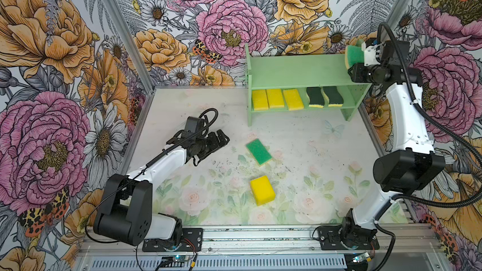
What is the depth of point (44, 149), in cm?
61.0
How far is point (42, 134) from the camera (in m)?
0.603
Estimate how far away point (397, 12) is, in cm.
93.0
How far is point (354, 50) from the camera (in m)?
0.833
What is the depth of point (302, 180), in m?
0.897
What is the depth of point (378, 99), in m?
1.097
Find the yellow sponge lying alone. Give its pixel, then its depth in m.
(263, 192), 0.833 m
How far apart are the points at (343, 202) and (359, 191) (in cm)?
8.5
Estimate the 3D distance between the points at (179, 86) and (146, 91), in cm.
18.6
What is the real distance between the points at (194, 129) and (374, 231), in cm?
62.4
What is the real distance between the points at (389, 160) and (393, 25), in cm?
75.2
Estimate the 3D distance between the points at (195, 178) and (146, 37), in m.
0.705
